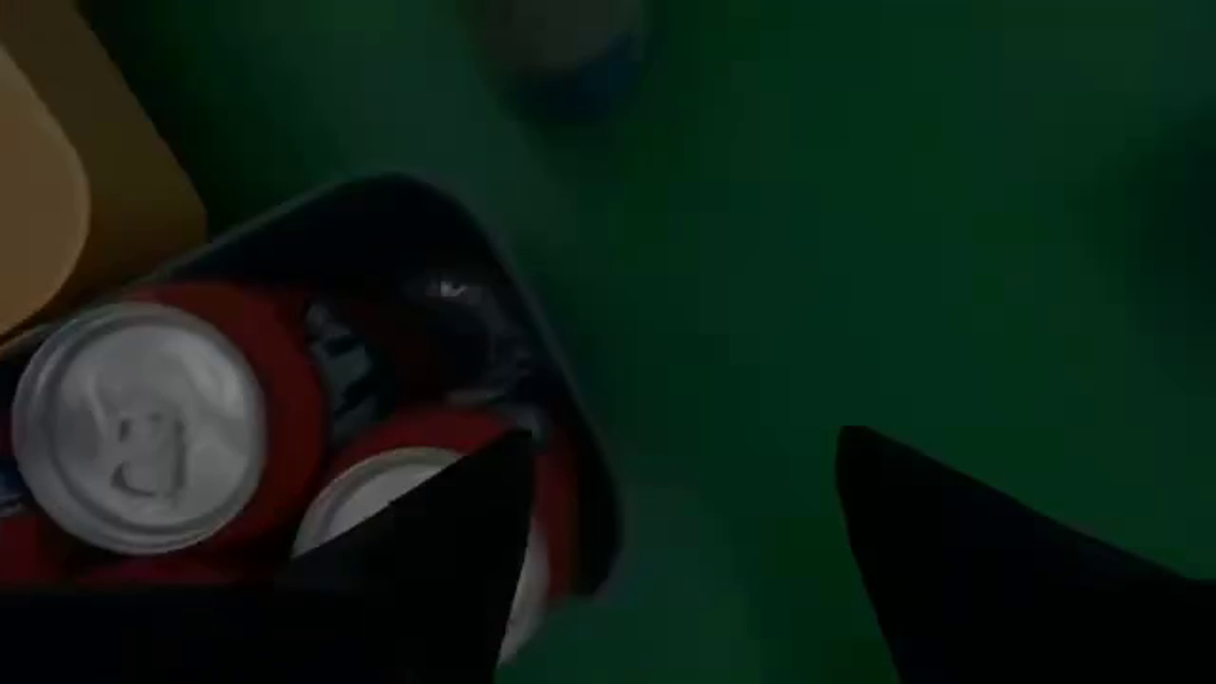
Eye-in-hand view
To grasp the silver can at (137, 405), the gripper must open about 0.05 metres.
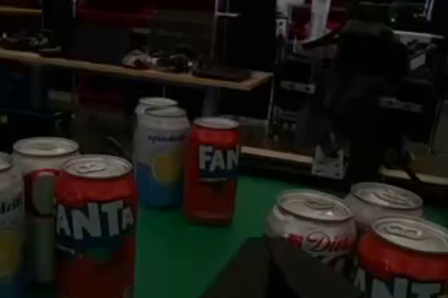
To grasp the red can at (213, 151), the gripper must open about 0.06 metres.
